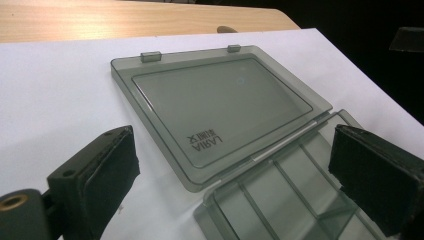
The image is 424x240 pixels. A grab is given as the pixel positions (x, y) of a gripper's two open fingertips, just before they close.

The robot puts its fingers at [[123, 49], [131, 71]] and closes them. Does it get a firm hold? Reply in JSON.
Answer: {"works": false, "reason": "misses"}

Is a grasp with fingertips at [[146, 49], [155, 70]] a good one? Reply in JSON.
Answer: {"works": true}

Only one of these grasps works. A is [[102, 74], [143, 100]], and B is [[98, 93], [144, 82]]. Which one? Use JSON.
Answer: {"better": "B", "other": "slips"}

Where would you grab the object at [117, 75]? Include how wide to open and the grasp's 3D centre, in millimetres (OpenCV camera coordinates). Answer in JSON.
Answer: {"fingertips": [[111, 98], [140, 89]], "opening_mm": 26, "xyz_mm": [-72, -22, 181]}

